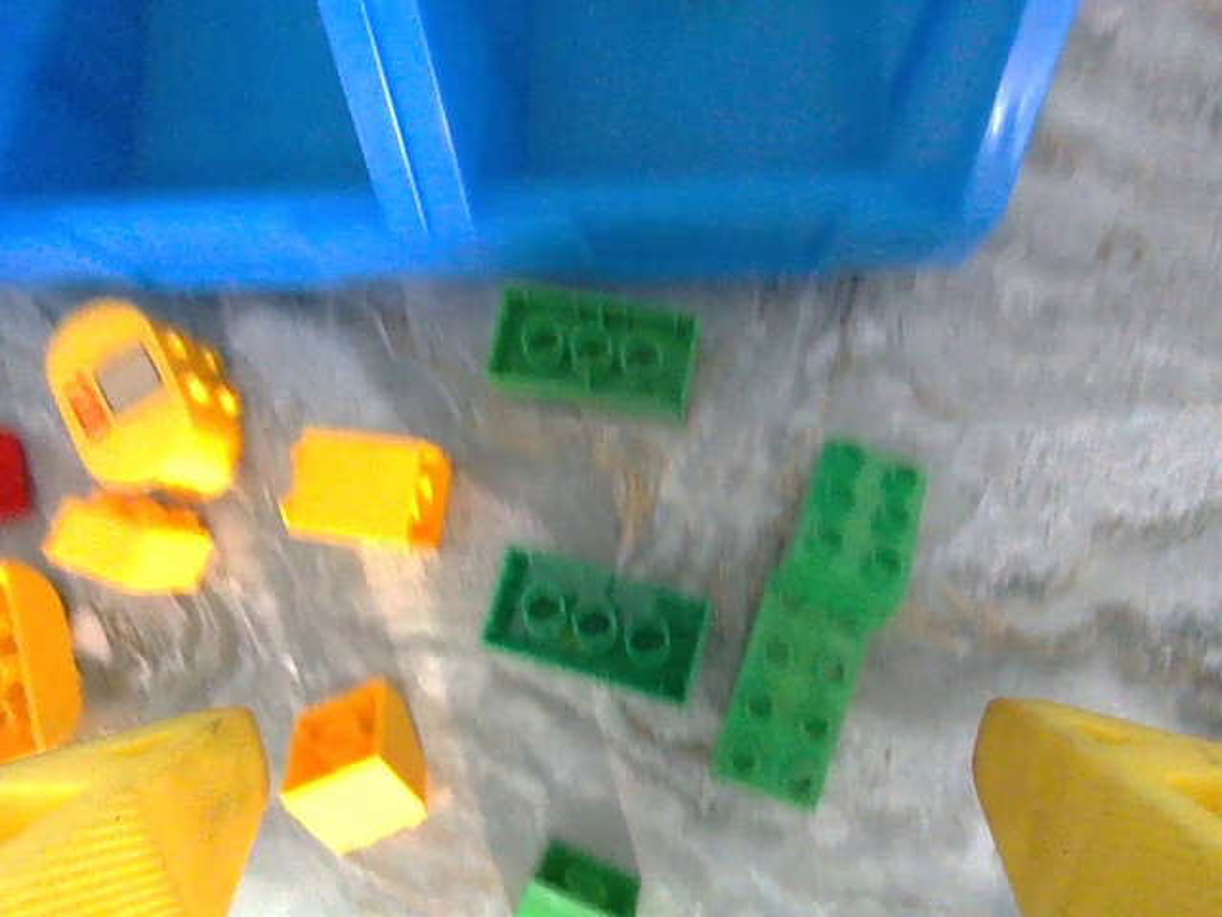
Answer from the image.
Query: Cropping away the upper part of the picture bit by bit, which of the small green plastic brick at pixel <562, 612> or the yellow brick at pixel <358, 778> is the last to remain?
Result: The yellow brick.
Query: Looking from the camera, where would a wedge on the small green plastic brick at pixel <562, 612> stop it from drifting sideways into the yellow brick at pixel <358, 778>, right or left?
Result: Left.
Query: Which of the small green plastic brick at pixel <562, 612> or the yellow brick at pixel <358, 778> leaves more empty space between itself and the bottom of the image?
Result: The small green plastic brick.
Query: Scanning the photo from the right edge inward, does the small green plastic brick at pixel <562, 612> show up earlier than the yellow brick at pixel <358, 778>?
Result: Yes.
